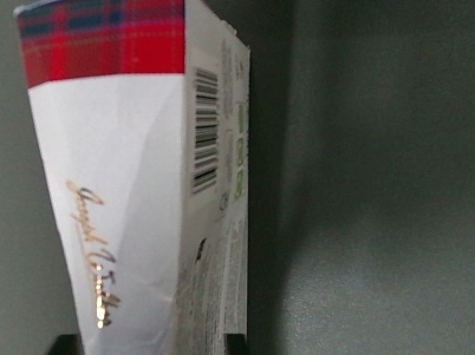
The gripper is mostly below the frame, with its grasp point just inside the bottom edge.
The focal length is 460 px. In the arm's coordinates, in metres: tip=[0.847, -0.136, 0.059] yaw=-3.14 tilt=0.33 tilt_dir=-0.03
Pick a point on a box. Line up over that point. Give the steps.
Box: at (142, 211)
Going straight down, the gripper lands at: (189, 302)
Error right in the picture ≈ 0.024 m (measured in the arm's xy plane; from this camera angle, the point appears left of the landing spot)
Error up in the picture ≈ 0.061 m
Picture right, in the arm's axes = (cos(yaw), sin(yaw)) = (cos(-3.14), sin(-3.14)) = (-1.000, -0.002)
Picture up, in the arm's axes = (-sin(yaw), cos(yaw)) = (0.002, -1.000)
Move = error right × picture right + error up × picture up = 0.024 × (-1.000, -0.002) + 0.061 × (0.002, -1.000) = (-0.024, -0.061) m
Goal = tip + move = (0.847, -0.136) + (-0.024, -0.061) = (0.823, -0.197) m
Length of the move = √((-0.024)² + (-0.061)²) = 0.066 m
Already lined up (within 0.02 m)? 0.066 ≥ 0.02, so no
